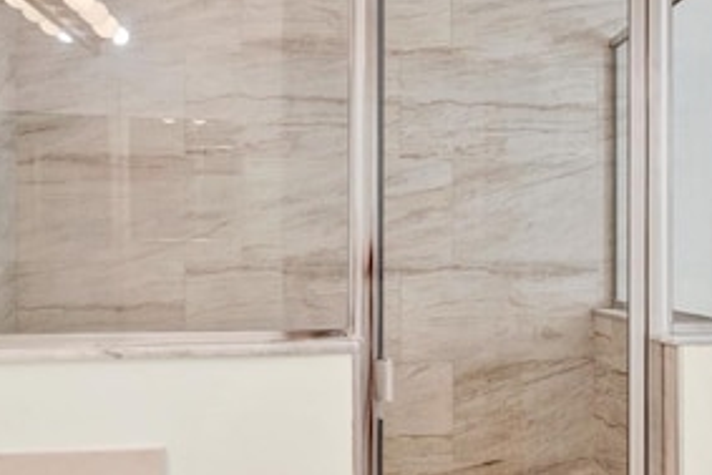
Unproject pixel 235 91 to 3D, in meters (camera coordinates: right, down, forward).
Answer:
(-0.24, -0.30, 1.68)

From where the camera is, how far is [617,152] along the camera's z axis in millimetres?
1731

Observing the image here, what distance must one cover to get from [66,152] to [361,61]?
24.6 inches

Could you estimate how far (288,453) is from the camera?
5.40ft

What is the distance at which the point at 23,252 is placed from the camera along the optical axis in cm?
171

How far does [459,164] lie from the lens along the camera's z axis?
68.2 inches

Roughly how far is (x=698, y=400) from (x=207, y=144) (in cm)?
119

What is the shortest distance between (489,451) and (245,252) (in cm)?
71

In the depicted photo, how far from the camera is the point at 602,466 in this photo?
1.75 m

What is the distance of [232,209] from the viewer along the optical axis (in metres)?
1.67

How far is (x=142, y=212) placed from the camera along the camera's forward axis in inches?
66.1

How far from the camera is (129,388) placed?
1.64 metres

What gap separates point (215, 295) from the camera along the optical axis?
1.67 metres

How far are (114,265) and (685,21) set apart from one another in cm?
136

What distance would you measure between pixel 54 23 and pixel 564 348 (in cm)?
128

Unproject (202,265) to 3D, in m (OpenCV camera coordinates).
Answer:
(-0.31, 0.06, 1.67)

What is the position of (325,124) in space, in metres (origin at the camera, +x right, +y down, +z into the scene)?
(-0.06, -0.24, 1.68)

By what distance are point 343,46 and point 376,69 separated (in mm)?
83
